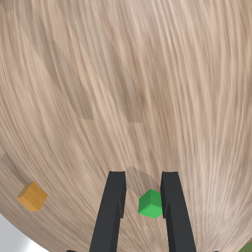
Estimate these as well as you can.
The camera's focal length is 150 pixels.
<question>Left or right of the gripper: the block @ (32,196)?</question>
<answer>left</answer>
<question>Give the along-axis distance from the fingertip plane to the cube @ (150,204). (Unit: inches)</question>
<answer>0.3 in</answer>
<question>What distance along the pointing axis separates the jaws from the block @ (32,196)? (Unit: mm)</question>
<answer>16 mm</answer>
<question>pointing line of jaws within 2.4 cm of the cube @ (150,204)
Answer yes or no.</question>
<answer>no</answer>
